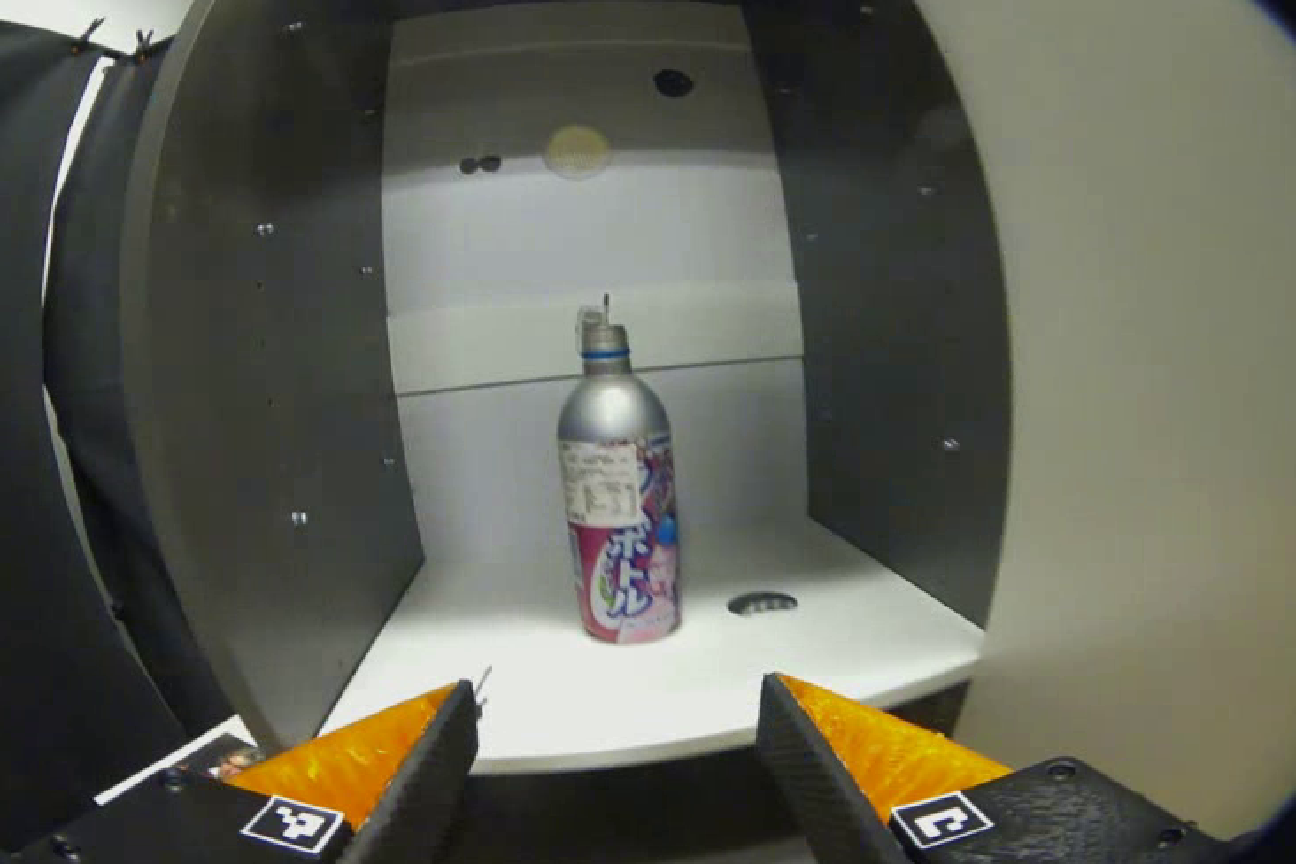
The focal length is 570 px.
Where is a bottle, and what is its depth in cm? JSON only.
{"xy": [613, 429], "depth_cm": 27.8}
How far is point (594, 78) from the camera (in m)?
0.41
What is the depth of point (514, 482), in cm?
45.8
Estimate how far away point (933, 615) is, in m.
0.29
